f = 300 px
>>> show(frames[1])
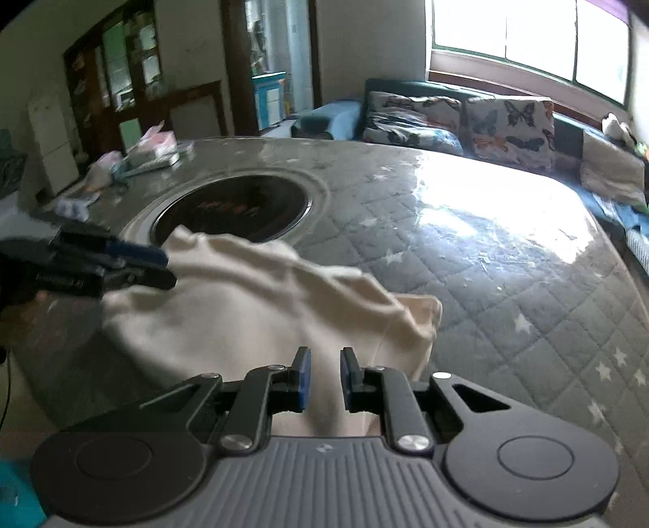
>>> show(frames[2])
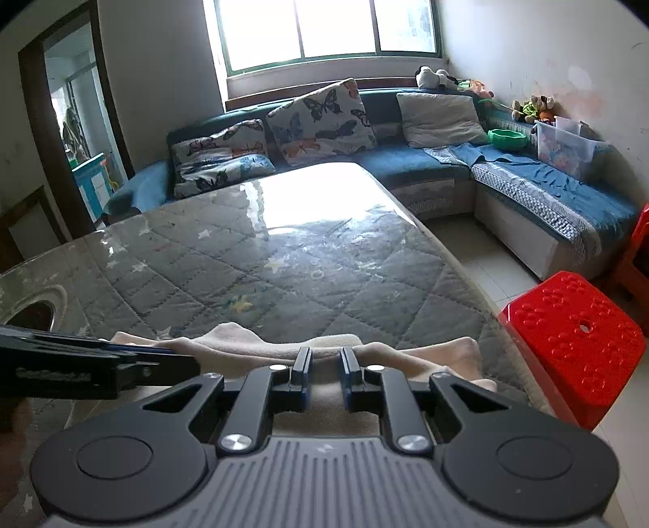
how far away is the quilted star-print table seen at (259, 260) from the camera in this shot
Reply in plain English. 30.0 cm or so.
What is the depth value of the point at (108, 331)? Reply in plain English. 24.4 cm from the camera.
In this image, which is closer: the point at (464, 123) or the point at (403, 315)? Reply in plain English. The point at (403, 315) sits closer.
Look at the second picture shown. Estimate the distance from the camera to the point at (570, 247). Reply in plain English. About 85.2 cm.
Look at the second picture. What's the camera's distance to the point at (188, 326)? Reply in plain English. Estimated at 23.6 cm.
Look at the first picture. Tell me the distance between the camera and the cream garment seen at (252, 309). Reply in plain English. It's about 19.7 cm away.
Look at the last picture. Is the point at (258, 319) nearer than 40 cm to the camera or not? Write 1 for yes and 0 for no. 1
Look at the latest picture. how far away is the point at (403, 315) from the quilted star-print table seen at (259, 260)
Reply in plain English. Best guess: 15.7 cm.
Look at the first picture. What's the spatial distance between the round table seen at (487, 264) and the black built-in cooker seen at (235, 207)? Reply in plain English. About 33.8 cm, straight-line.
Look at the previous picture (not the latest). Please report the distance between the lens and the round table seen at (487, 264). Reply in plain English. I'd say 28.8 cm.
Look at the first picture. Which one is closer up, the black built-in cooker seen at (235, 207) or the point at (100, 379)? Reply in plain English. That would be the point at (100, 379).
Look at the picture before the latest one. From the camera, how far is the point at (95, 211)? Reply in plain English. That's 45.7 cm.
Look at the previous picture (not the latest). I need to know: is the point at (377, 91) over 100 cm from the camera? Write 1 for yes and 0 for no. 1
